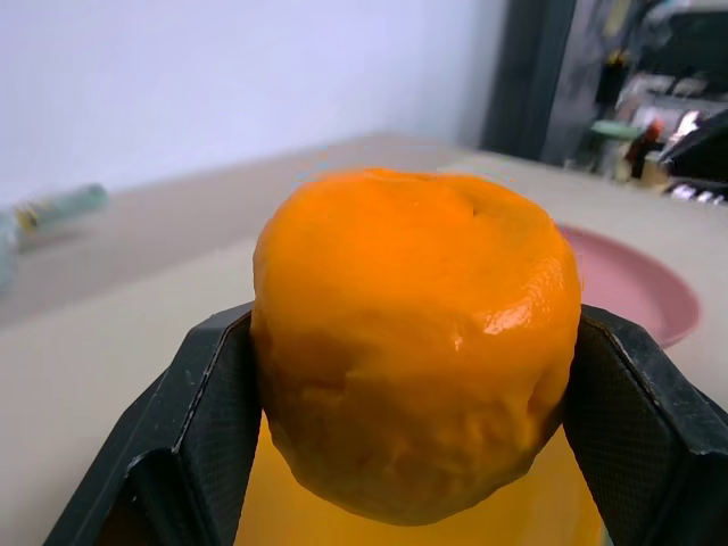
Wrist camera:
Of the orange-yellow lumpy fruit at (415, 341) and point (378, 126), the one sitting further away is point (378, 126).
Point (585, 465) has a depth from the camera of 7.9 centimetres.
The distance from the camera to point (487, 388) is 6.4 centimetres.
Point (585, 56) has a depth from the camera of 102.3 centimetres.
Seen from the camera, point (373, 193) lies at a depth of 8.2 centimetres.
